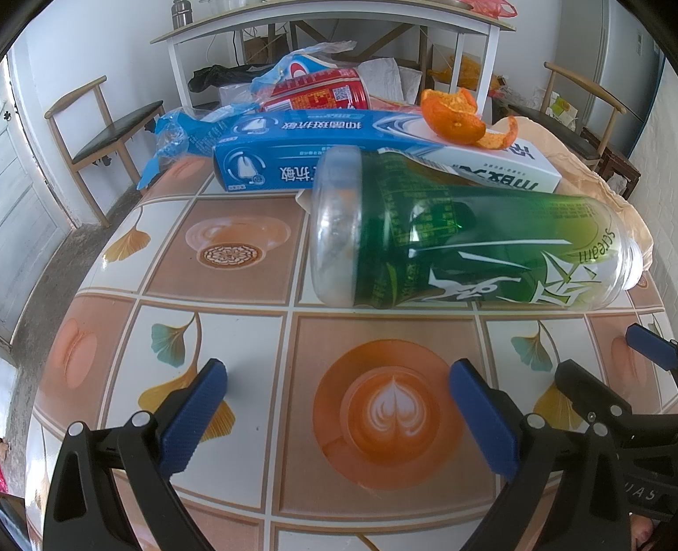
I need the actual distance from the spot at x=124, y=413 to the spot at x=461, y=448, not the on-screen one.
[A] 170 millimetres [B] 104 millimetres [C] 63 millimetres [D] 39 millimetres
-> A
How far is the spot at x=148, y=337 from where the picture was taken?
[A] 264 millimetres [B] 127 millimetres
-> B
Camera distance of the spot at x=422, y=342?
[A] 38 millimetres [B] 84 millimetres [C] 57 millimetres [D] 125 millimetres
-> D
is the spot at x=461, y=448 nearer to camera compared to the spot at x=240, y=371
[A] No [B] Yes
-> B
